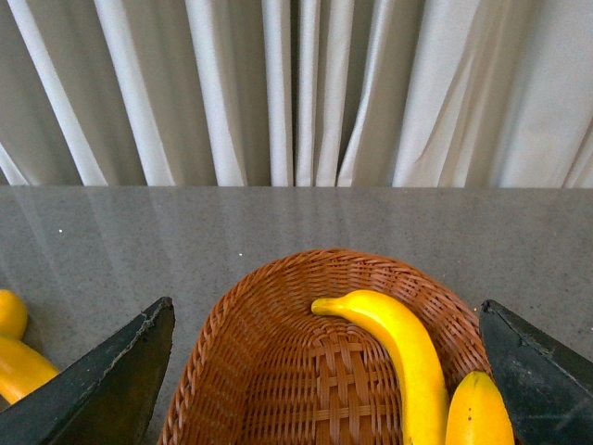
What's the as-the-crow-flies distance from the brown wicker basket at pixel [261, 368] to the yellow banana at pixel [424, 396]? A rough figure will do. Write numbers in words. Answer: one hundred forty-six millimetres
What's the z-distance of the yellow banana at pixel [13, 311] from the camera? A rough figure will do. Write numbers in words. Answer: three hundred ninety-six millimetres
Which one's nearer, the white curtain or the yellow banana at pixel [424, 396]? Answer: the yellow banana
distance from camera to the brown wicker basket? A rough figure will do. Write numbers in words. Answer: three hundred forty-three millimetres
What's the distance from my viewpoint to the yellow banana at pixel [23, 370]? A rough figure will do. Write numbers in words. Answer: three hundred eleven millimetres
